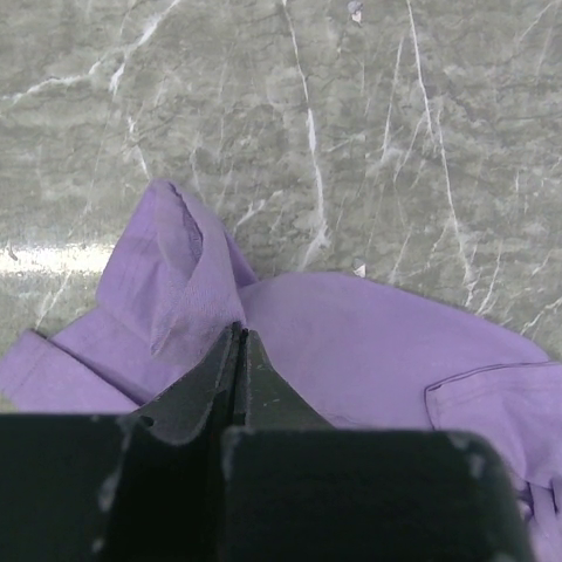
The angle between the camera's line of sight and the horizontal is 76 degrees.
